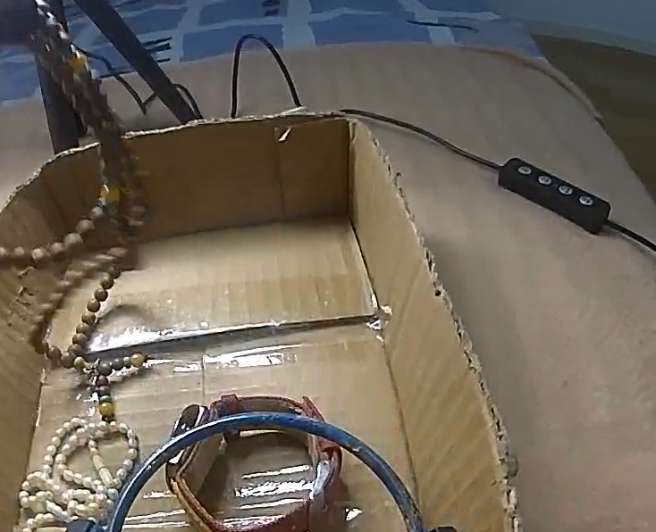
Depth-wise, of the spot at pixel (420, 314) and the spot at pixel (159, 6), the nearer is the spot at pixel (420, 314).
The distance from the camera to the spot at pixel (211, 145) minus the distance to the spot at pixel (485, 497) comes out to 13 cm.
The spot at pixel (211, 145) and the spot at pixel (485, 497) are 20 cm apart.
